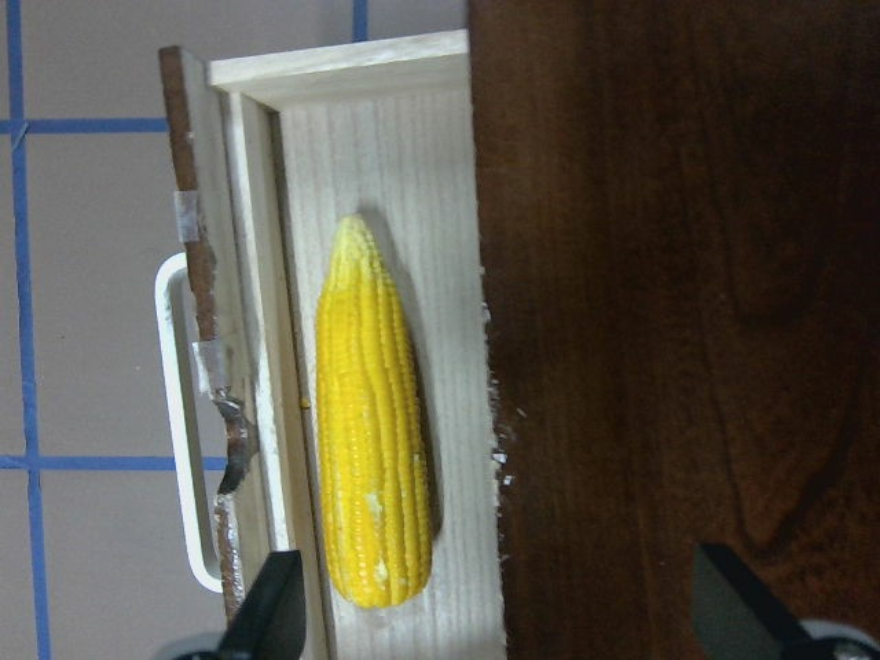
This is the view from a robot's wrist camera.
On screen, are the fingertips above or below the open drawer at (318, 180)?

The fingertips appear below the open drawer at (318, 180) in the image.

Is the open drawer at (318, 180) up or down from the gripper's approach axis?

In the tool frame, the vertical direction toward the open drawer at (318, 180) is up.

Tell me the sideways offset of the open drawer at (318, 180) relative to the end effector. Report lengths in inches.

For the open drawer at (318, 180): 3.1 inches to the left.

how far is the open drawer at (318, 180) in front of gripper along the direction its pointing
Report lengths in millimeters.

Roughly 182 millimeters ahead of the tips.

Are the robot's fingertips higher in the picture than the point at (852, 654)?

Yes.

